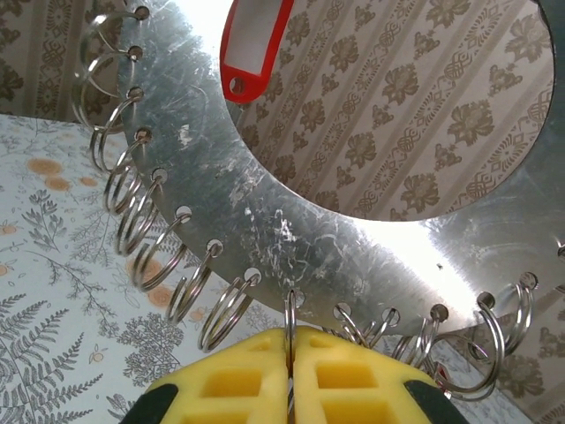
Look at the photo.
Prompt: Say the depth of the spot at column 38, row 41.
Response: 21.8 inches

Prompt: Estimate how far from the lens the spot at column 96, row 261 is.
Response: 14.4 inches

Prompt: How far off is the spot at column 318, row 338 from the spot at column 156, row 396?
Response: 1.5 inches

